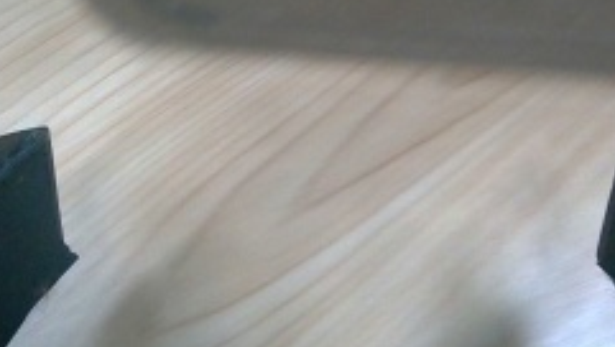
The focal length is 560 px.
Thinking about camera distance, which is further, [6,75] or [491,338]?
[6,75]

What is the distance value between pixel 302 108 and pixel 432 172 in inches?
1.36

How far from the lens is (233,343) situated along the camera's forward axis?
11.0cm

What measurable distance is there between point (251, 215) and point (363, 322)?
0.106 ft

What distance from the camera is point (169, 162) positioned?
12.7 centimetres

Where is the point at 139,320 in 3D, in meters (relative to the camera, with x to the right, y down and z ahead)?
(-0.034, 0.029, 0.111)

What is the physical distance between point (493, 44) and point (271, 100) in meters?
0.06

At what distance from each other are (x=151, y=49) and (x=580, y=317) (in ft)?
0.38

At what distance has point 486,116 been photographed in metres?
0.14

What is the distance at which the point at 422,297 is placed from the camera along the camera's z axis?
11.7 centimetres

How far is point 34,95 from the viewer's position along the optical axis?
13.3 cm

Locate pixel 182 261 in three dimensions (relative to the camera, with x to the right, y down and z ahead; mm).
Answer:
(-26, 18, 117)

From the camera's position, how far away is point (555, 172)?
5.22 inches

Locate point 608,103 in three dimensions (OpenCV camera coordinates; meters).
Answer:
(0.076, -0.018, 0.143)

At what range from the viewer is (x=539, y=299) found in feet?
0.39

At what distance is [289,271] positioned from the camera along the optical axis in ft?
0.39

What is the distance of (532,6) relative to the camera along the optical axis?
0.16 metres

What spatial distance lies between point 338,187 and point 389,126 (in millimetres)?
21

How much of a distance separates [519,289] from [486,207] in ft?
0.06

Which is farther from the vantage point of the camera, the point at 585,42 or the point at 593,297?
the point at 585,42
